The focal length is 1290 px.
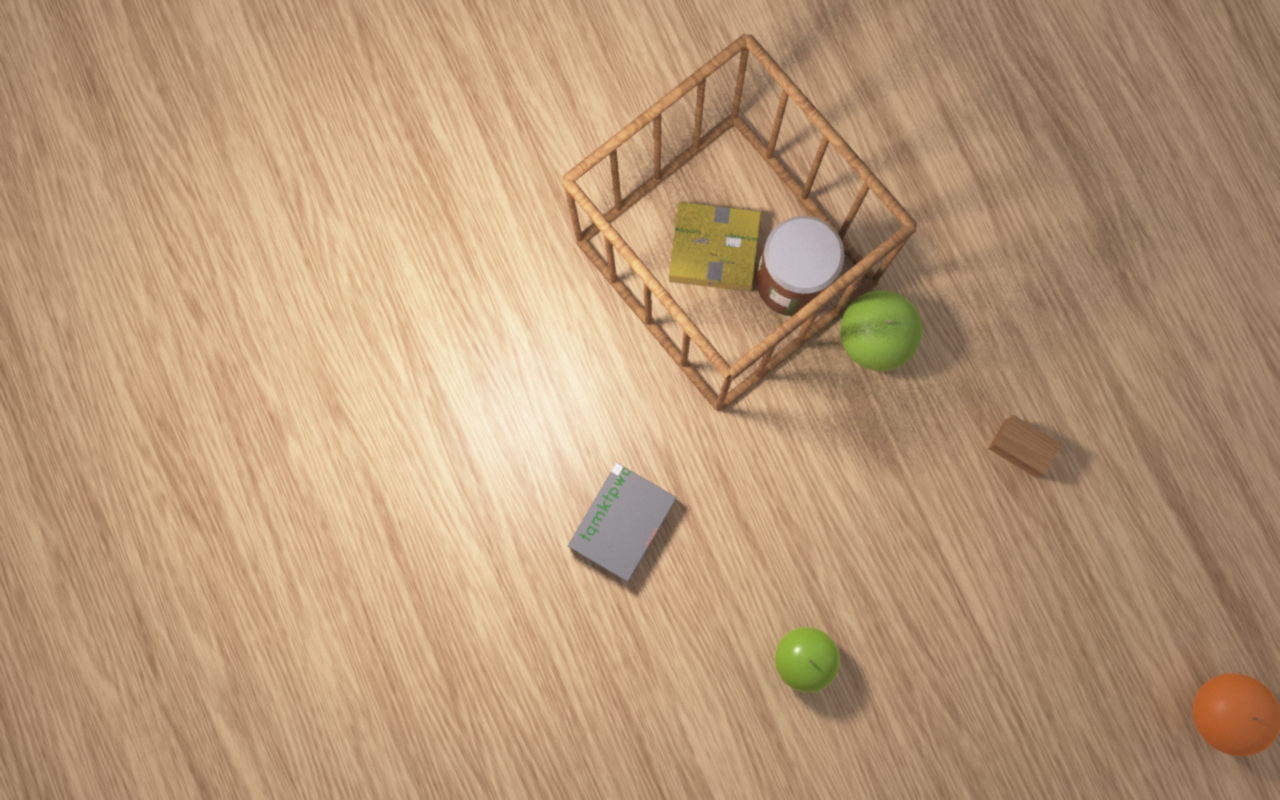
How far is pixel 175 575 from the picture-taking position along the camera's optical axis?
4.138 ft

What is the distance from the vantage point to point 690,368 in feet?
4.172

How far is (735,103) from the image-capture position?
49.90 inches

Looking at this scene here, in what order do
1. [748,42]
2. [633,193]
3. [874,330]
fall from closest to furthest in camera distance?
[748,42] → [874,330] → [633,193]

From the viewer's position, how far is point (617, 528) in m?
1.233

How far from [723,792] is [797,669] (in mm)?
146

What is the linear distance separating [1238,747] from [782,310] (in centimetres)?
57.9

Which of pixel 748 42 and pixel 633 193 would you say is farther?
pixel 633 193

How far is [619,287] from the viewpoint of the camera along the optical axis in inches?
50.56

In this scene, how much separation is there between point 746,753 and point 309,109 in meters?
0.782

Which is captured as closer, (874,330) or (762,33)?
(874,330)

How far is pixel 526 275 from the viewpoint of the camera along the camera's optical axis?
1300 millimetres

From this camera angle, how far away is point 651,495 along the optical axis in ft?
4.058

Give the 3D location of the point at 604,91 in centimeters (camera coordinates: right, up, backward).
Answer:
(-3.7, 31.8, -132.7)

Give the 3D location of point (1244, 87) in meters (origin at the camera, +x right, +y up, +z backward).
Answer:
(0.619, 0.320, -1.318)

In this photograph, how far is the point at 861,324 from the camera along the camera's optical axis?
4.004ft

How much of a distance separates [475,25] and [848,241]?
44.7cm

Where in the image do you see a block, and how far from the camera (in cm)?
[1025, 446], 123.5 cm

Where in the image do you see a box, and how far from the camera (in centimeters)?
(622,522), 123.4 centimeters
